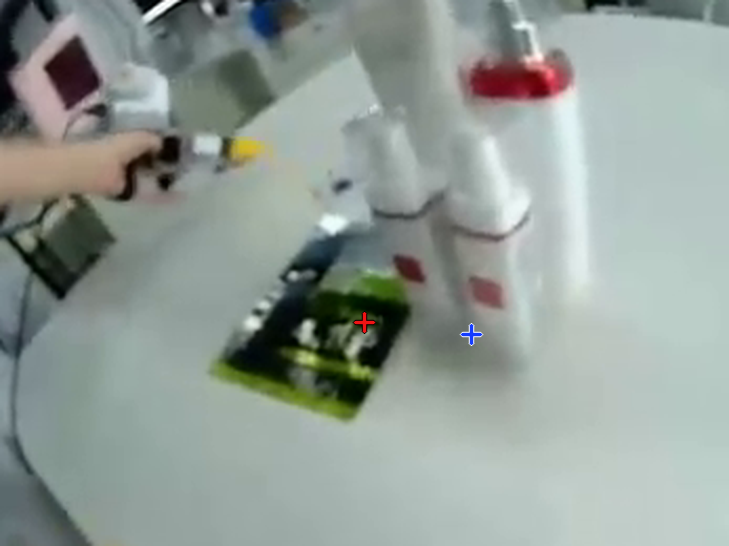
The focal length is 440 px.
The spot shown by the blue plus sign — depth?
21.3 centimeters.
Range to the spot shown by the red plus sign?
26.0 centimeters.
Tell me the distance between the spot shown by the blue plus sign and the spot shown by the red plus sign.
Estimated: 7.0 centimeters.
